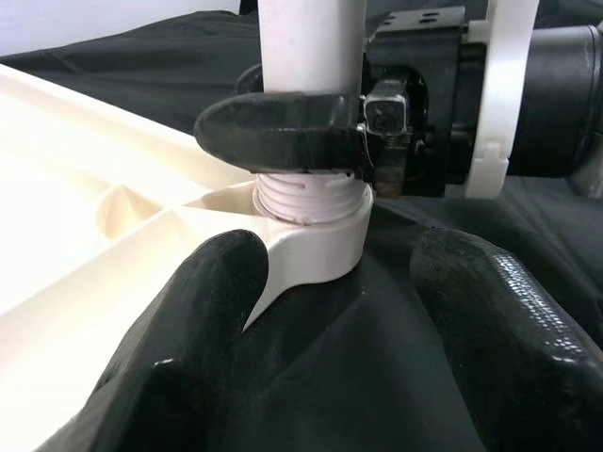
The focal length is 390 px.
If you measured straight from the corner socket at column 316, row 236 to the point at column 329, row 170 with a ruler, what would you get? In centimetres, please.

4.0 cm

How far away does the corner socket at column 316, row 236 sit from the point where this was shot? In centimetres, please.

15.0 cm

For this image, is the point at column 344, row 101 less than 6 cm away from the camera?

no

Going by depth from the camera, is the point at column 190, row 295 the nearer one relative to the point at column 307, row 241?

yes

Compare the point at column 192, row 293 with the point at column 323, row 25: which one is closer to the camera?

the point at column 192, row 293

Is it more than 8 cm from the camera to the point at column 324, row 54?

yes

